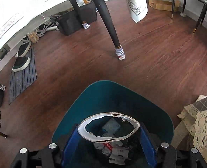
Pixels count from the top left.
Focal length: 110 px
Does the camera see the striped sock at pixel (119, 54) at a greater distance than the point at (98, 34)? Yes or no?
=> no
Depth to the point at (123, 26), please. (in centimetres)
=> 84.1
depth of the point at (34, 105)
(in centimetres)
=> 59.7
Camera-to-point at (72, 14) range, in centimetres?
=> 76.0
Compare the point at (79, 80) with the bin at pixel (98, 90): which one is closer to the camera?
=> bin at pixel (98, 90)
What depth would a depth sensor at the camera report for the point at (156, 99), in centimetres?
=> 48.2
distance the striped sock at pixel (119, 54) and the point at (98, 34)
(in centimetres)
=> 34.7
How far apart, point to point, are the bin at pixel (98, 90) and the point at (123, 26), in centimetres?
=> 79.7
